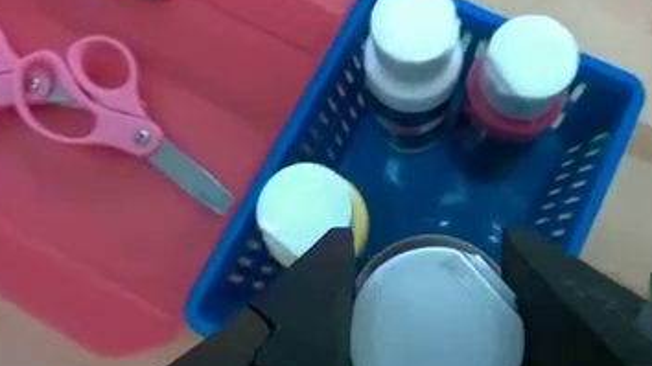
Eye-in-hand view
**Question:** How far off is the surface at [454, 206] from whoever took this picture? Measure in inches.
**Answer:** ~10 inches

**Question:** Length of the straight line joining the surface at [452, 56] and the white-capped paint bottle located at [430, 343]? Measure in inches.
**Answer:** ~4 inches

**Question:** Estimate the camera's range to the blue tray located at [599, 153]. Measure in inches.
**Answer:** ~8 inches

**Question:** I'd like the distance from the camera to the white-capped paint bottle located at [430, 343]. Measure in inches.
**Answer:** ~4 inches

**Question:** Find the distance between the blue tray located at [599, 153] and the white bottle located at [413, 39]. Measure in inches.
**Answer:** ~3 inches

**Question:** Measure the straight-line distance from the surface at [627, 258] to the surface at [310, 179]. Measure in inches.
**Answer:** ~7 inches

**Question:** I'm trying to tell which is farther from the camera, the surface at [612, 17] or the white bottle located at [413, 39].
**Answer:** The surface at [612, 17]

